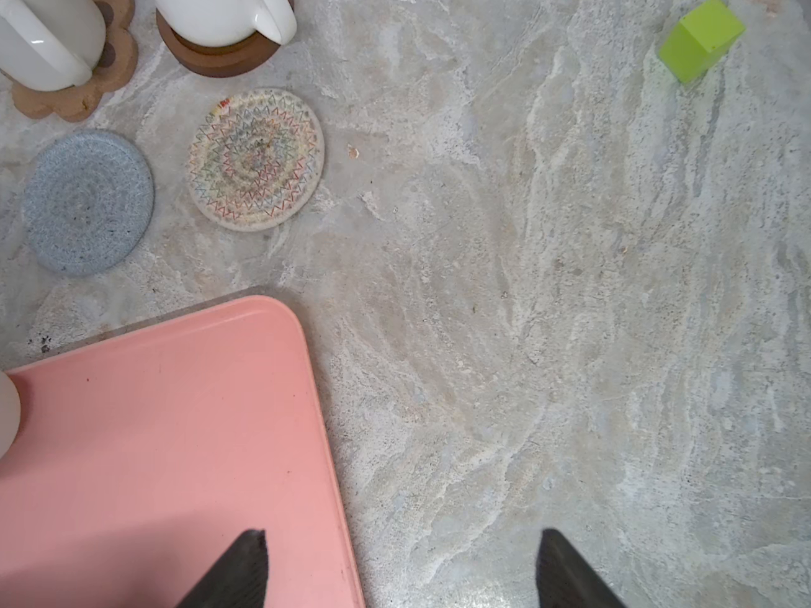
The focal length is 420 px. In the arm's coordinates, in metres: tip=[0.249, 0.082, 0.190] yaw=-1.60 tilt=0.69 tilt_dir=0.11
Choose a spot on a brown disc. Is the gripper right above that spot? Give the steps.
Brown disc: at (216, 57)
Spot straight below the gripper: (420, 462)
Error right in the image ~ -0.150 m
Error up in the image ~ 0.281 m
Image right, in the arm's axes = (cos(yaw), sin(yaw)) = (cos(-1.60), sin(-1.60)) = (-0.029, -1.000)
Image up, in the arm's axes = (-sin(yaw), cos(yaw)) = (1.000, -0.029)
Move = error right * image right + error up * image up = -0.150 * (-0.029, -1.000) + 0.281 * (1.000, -0.029) = (0.285, 0.142) m
New position = tip + move = (0.249, 0.082) + (0.285, 0.142) = (0.534, 0.224) m
Distance to move = sqrt(0.285**2 + 0.142**2) = 0.318 m
Lined up (within 0.02 m)? 0.318 >= 0.02, so no
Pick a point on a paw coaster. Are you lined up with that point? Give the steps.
Paw coaster: at (76, 99)
Spot straight below the gripper: (420, 462)
Error right in the image ~ -0.268 m
Error up in the image ~ 0.259 m
Image right, in the arm's axes = (cos(yaw), sin(yaw)) = (cos(-1.60), sin(-1.60)) = (-0.029, -1.000)
Image up, in the arm's axes = (-sin(yaw), cos(yaw)) = (1.000, -0.029)
Move = error right * image right + error up * image up = -0.268 * (-0.029, -1.000) + 0.259 * (1.000, -0.029) = (0.267, 0.260) m
New position = tip + move = (0.249, 0.082) + (0.267, 0.260) = (0.516, 0.342) m
Distance to move = sqrt(0.267**2 + 0.260**2) = 0.373 m
Lined up (within 0.02 m)? 0.373 >= 0.02, so no
